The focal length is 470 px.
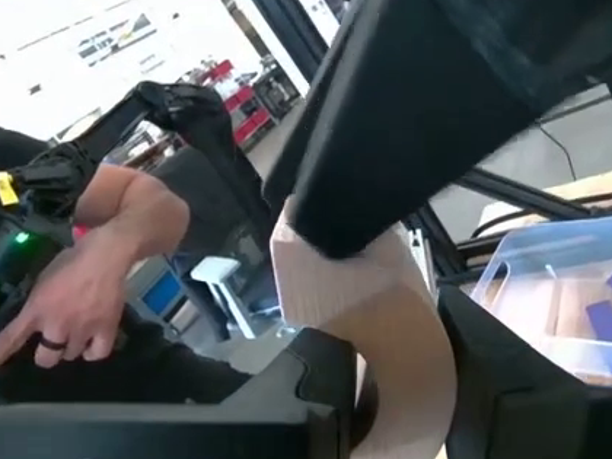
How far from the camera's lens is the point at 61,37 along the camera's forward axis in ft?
12.827

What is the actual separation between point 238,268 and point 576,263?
129.6 centimetres

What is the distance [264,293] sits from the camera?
5.998ft

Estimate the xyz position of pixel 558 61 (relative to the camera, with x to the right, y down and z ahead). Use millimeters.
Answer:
(35, -23, 63)

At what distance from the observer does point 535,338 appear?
0.476 m

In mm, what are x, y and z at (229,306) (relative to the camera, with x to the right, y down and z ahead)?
(-281, 289, 1800)

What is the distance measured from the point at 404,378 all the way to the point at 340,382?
0.059 feet

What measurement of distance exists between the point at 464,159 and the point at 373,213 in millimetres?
16

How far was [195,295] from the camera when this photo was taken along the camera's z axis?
1870mm

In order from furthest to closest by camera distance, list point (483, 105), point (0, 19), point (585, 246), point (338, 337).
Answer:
1. point (0, 19)
2. point (585, 246)
3. point (338, 337)
4. point (483, 105)

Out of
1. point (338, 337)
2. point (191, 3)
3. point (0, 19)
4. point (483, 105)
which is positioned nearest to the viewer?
point (483, 105)

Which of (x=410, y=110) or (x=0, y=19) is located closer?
(x=410, y=110)

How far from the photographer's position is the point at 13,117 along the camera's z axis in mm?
3776

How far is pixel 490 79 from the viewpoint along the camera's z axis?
6.4 centimetres

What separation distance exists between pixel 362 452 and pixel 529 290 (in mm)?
527

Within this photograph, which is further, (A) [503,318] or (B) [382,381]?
(A) [503,318]

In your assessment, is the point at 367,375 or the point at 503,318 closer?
the point at 367,375

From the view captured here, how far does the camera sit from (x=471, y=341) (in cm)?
7.6

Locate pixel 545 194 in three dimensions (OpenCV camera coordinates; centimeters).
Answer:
(27.0, -3.9, 51.7)

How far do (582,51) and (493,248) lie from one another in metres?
0.616

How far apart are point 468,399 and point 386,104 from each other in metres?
0.049

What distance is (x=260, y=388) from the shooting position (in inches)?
2.67

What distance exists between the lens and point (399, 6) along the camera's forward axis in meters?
0.061
